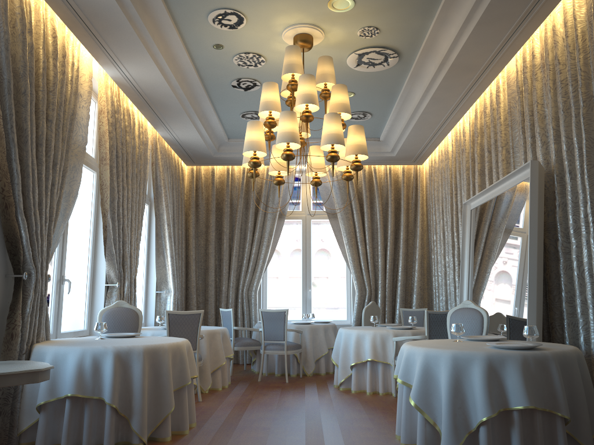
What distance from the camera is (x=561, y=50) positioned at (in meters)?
5.22

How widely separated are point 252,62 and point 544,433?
17.3 feet

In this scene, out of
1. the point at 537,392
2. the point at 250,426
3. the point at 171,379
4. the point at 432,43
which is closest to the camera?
the point at 537,392

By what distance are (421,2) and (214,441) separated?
15.7 ft

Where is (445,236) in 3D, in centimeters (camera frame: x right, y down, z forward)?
(270, 26, 934)

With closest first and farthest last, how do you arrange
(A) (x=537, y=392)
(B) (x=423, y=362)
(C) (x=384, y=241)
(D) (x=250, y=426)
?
(A) (x=537, y=392) → (B) (x=423, y=362) → (D) (x=250, y=426) → (C) (x=384, y=241)

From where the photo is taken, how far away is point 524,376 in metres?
3.78

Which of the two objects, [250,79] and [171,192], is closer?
[250,79]

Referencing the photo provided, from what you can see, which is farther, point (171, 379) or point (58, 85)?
point (58, 85)

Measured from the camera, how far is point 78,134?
19.5ft

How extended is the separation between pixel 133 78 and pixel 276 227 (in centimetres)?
489

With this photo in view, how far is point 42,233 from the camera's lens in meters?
4.86

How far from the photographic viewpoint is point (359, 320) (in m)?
10.2

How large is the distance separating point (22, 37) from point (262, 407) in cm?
454

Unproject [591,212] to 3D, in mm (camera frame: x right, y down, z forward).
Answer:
(2615, -90, 4570)

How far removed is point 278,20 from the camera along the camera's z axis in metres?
5.75

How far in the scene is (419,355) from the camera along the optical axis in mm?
4257

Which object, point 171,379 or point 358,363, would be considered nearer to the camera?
point 171,379

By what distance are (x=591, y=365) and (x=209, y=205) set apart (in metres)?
7.69

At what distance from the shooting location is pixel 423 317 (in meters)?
8.97

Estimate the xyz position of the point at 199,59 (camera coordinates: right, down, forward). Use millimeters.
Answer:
(-1261, -2112, 6678)

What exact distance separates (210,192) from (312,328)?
3.77 m

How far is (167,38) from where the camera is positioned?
6.03 meters
